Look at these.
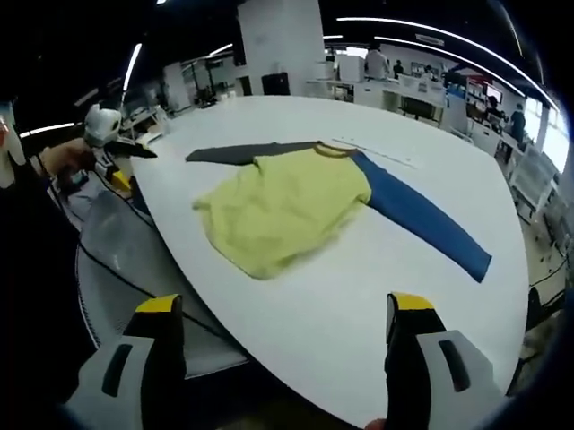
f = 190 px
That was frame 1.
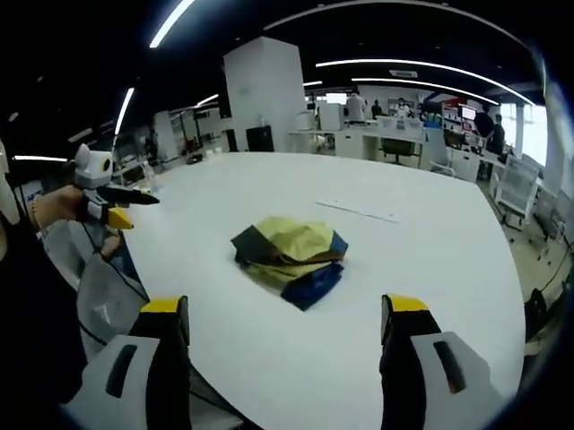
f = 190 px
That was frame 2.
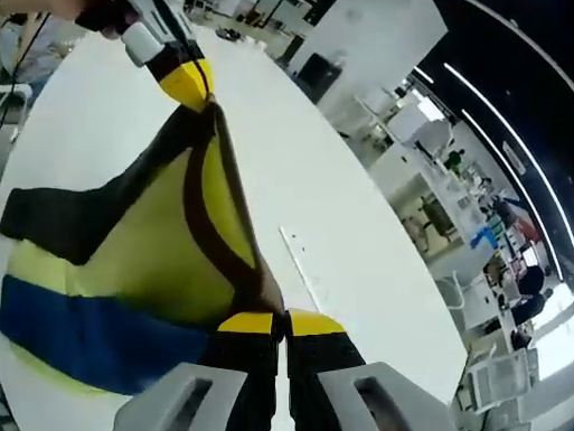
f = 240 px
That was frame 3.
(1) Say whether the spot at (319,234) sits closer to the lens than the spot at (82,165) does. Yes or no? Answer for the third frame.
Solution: no
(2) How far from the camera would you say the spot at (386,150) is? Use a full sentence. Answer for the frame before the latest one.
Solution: The camera depth at the spot at (386,150) is 2733 mm.
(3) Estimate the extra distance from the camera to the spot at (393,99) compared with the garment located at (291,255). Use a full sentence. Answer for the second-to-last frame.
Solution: Compared with the garment located at (291,255), the spot at (393,99) is farther from the lens by 4214 mm.
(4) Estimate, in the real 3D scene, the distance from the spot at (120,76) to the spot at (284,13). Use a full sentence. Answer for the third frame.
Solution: The spot at (120,76) and the spot at (284,13) sit about 5713 mm from each other.
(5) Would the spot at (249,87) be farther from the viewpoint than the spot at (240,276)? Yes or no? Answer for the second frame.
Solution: yes
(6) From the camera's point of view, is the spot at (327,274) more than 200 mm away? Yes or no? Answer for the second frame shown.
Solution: yes
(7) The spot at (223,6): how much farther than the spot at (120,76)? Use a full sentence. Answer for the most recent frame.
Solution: The distance from the camera to the spot at (223,6) exceeds that to the spot at (120,76) by 3328 mm.
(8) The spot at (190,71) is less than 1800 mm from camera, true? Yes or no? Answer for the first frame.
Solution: no
